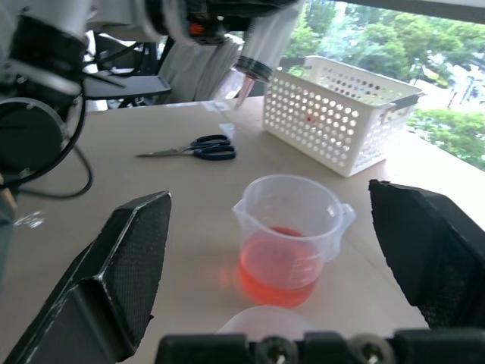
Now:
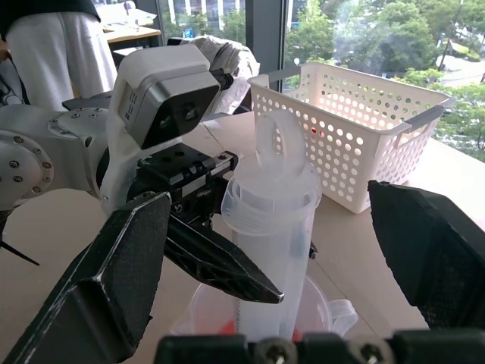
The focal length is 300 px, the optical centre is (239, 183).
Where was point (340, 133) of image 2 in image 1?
[340, 108]
